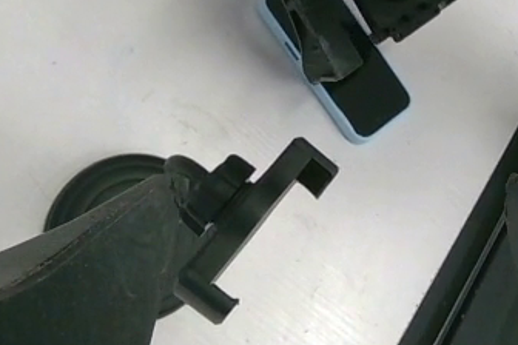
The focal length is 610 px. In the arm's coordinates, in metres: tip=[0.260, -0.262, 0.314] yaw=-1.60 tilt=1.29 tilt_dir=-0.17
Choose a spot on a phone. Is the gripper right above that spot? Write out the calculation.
Phone: at (363, 102)
Where the gripper would land: (233, 242)
Offset right in the image ~ 0.157 m
Offset up in the image ~ 0.159 m
Image right, in the arm's axes = (cos(yaw), sin(yaw)) = (cos(-1.60), sin(-1.60)) = (-0.029, -1.000)
Image up, in the arm's axes = (-sin(yaw), cos(yaw)) = (1.000, -0.029)
Move = offset right * image right + offset up * image up = 0.157 * (-0.029, -1.000) + 0.159 * (1.000, -0.029) = (0.154, -0.162) m
New position = tip + move = (0.260, -0.262) + (0.154, -0.162) = (0.414, -0.424) m
Distance to move = sqrt(0.154**2 + (-0.162)**2) = 0.224 m
Lined up (within 0.02 m)? 0.224 >= 0.02, so no
